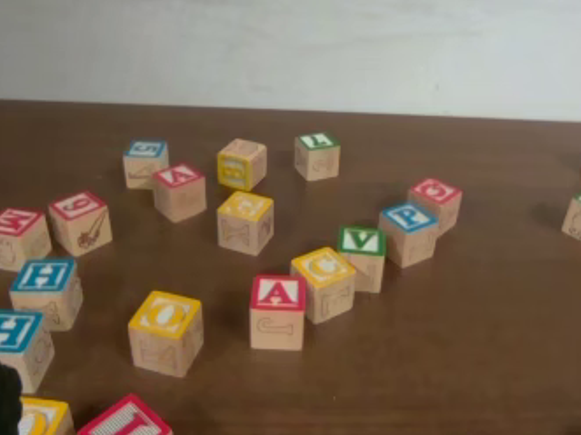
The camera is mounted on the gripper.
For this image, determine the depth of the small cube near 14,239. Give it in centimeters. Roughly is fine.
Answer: I'd say 36 centimeters.
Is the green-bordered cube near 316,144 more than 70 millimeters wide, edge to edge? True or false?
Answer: false
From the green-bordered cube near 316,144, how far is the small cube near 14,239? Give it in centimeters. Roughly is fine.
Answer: They're about 24 centimeters apart.
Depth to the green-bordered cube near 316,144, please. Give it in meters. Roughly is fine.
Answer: Roughly 0.49 meters from the viewpoint.
